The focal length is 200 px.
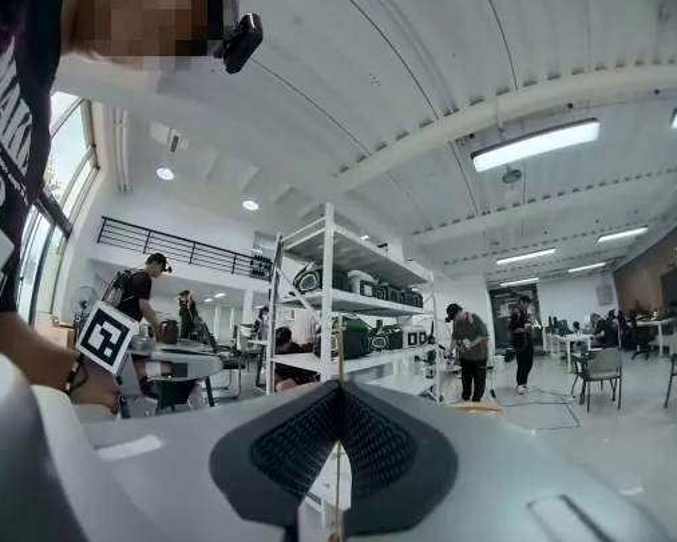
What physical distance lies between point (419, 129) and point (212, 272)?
650.5 centimetres

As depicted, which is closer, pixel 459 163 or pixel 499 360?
pixel 459 163

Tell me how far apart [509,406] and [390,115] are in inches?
146.91

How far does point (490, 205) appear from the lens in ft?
8.01

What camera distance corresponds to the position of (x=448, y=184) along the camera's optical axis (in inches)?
85.86

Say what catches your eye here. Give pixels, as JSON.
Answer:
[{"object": "spoon", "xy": [336, 509]}]

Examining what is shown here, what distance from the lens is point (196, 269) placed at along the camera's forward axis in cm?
549.8

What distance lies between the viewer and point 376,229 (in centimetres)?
282.4

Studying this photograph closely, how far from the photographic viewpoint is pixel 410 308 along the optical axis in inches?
71.23

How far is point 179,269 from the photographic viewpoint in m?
5.14

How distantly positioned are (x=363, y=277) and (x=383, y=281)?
0.973 ft

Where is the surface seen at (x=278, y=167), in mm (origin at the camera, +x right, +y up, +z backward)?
(-566, 982, -1793)

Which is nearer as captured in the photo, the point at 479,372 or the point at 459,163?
the point at 459,163

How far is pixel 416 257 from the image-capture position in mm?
3551

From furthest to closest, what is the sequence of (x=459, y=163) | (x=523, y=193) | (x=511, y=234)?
(x=511, y=234), (x=523, y=193), (x=459, y=163)

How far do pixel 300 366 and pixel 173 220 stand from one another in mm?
6596

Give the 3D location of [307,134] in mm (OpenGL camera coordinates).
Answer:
(-291, 1250, -1669)

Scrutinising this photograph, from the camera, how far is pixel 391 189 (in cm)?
237.2
